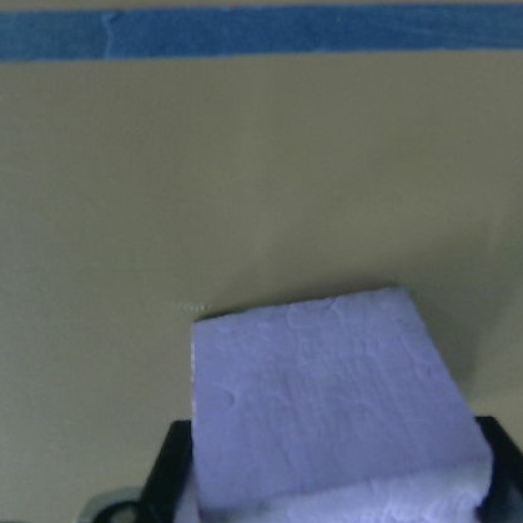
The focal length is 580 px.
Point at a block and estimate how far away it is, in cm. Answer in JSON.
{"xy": [325, 416], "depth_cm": 12.8}
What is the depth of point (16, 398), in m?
0.174
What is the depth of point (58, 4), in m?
0.119
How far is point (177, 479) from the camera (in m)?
0.124
